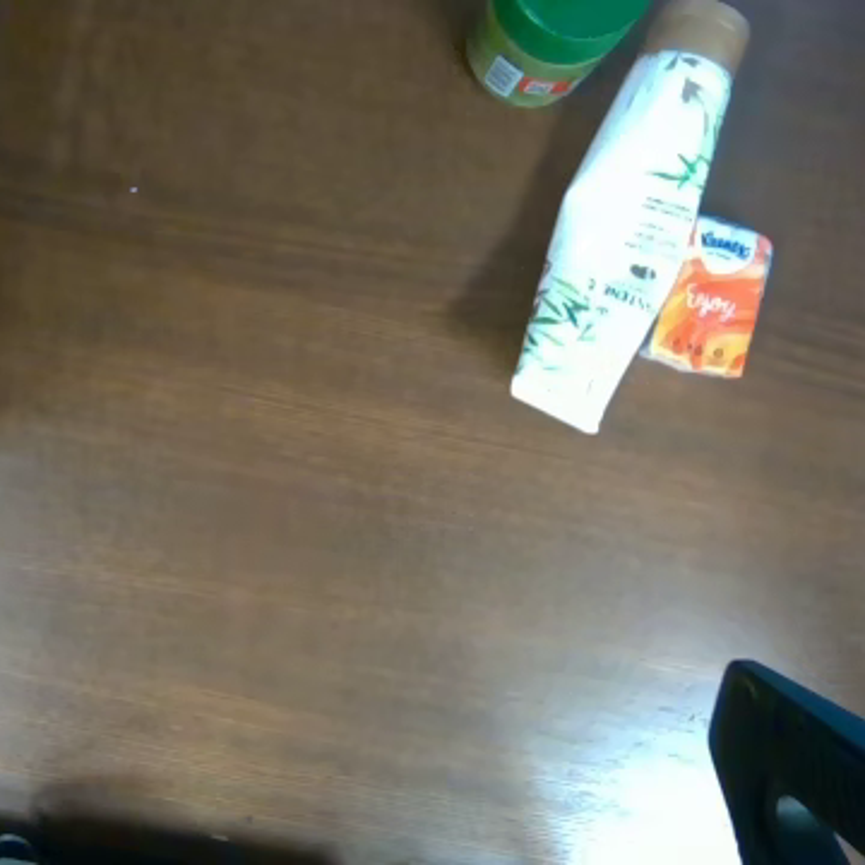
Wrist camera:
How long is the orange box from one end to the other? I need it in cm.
7.8 cm.
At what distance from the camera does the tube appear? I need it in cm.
38.9 cm.
